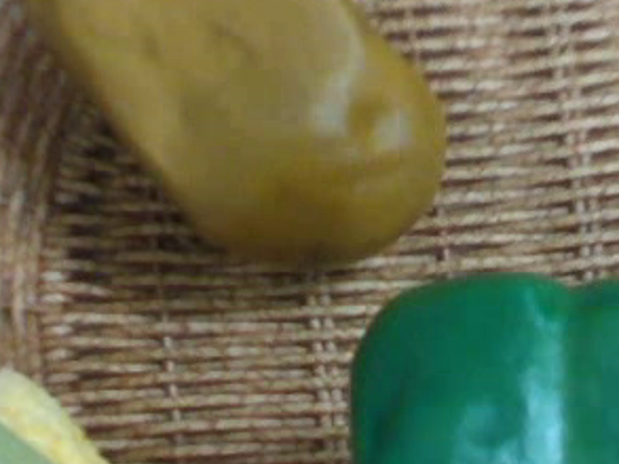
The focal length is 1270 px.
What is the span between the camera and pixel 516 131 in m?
0.280

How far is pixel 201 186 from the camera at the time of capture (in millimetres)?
241

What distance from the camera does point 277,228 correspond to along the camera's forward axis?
243mm

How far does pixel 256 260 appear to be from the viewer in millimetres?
255

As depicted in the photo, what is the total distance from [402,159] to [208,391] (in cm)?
7.2

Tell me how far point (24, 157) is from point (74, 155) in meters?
0.011

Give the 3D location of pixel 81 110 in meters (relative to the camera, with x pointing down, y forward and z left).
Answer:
(-0.027, 0.286, 0.050)

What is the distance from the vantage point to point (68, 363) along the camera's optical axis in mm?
279

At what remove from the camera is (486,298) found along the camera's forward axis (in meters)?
0.156

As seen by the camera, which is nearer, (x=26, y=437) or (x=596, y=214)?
(x=26, y=437)

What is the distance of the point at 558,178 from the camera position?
0.277m

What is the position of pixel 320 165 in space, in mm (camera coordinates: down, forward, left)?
(-12, 237, -2)

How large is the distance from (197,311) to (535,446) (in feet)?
0.477

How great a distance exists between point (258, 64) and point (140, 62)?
2.2 cm

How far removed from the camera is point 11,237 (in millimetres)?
280

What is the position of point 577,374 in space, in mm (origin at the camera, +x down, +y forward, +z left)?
(17, 148, -31)

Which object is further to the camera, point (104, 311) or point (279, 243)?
point (104, 311)

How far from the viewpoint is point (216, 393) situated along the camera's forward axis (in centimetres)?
27.6

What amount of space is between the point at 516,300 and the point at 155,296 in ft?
0.464

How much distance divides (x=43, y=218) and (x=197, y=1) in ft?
0.230
